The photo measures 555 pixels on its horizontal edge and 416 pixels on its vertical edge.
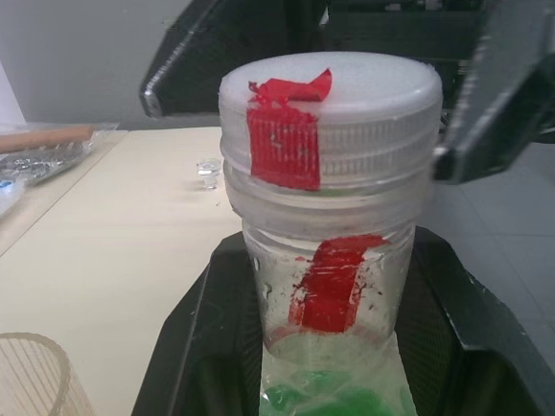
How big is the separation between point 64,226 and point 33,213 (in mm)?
55

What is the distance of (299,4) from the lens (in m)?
0.091

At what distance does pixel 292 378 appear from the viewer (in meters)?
0.080

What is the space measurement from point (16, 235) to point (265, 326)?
394mm

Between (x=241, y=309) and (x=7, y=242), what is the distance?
0.396 m

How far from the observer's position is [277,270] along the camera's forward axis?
0.210 ft

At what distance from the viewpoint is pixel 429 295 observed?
0.202 feet

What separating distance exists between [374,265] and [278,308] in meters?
0.020

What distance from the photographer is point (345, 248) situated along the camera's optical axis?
5.8 cm

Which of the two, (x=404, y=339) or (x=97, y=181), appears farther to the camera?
(x=97, y=181)

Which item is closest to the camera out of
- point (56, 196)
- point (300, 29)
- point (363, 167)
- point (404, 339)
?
point (363, 167)

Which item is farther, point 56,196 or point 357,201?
point 56,196

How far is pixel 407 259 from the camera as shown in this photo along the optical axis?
0.214 feet

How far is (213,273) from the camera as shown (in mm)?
68

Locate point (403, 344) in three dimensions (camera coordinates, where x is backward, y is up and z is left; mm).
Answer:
(-73, -26, -24)

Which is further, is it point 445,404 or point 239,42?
point 239,42

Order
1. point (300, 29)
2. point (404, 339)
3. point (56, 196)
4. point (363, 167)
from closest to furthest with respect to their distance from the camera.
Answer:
1. point (363, 167)
2. point (404, 339)
3. point (300, 29)
4. point (56, 196)

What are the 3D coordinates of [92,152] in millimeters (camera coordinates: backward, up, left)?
(-543, 79, 266)

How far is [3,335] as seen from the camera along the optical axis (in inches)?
5.82

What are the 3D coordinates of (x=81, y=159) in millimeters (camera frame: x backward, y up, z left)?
(-510, 65, 264)

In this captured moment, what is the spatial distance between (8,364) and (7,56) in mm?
756

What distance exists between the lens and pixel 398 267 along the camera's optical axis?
64 mm

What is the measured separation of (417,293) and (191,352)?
0.039 meters
